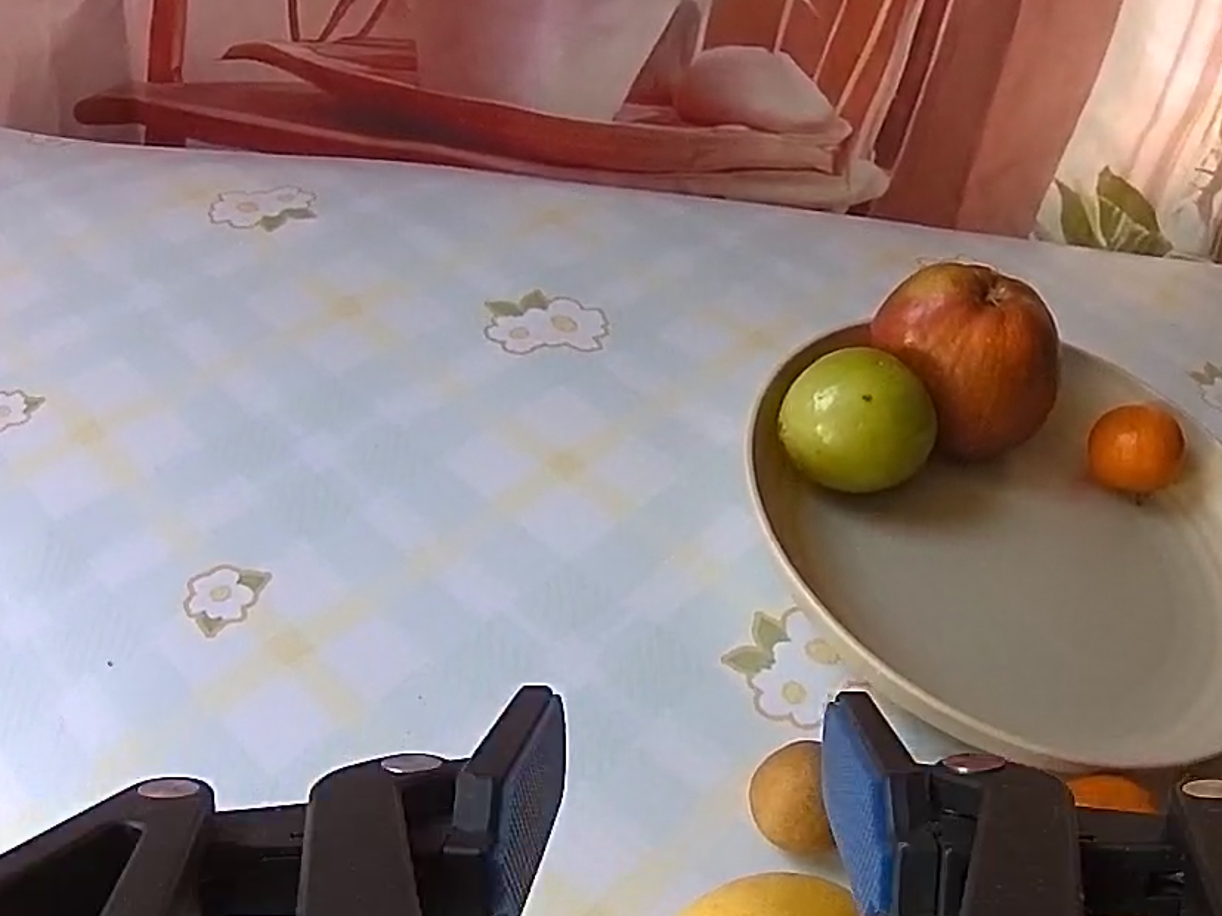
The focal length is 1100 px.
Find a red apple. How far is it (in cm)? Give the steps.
Pixel: (975, 337)
Endpoints: (924, 267), (1028, 437)
Size in pixels = sqrt((1028 - 924)^2 + (437 - 267)^2) = 199 px
Physical size: about 6.7 cm
Depth = focal length * physical size / size in pixels = 1100 * 6.7 / 199 = 37.0 cm
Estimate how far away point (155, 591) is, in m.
0.28
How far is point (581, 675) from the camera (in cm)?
28.7
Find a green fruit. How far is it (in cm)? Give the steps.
Pixel: (860, 423)
Endpoints: (803, 369), (911, 476)
Size in pixels = sqrt((911 - 803)^2 + (476 - 369)^2) = 152 px
Physical size: about 4.7 cm
Depth = focal length * physical size / size in pixels = 1100 * 4.7 / 152 = 34.0 cm
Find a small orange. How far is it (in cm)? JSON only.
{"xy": [1139, 443], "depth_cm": 36.5}
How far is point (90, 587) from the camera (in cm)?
27.1
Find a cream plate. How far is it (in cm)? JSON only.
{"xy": [1058, 624], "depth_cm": 32.8}
